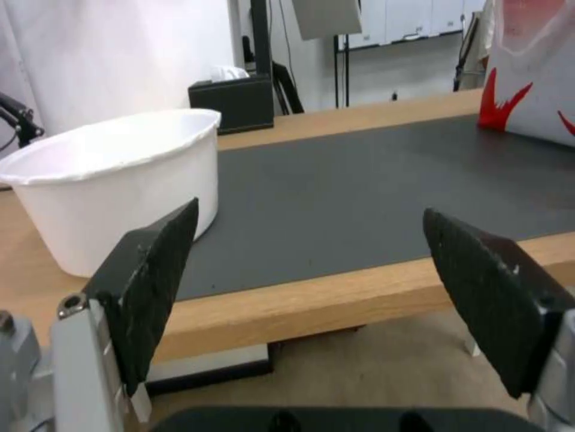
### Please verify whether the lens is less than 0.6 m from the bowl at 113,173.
Yes.

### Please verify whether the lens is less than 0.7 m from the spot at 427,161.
Yes.

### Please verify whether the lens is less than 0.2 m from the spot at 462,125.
No.

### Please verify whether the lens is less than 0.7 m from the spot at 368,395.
No.

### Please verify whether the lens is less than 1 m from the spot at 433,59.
No.

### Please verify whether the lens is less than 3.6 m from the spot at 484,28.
Yes.

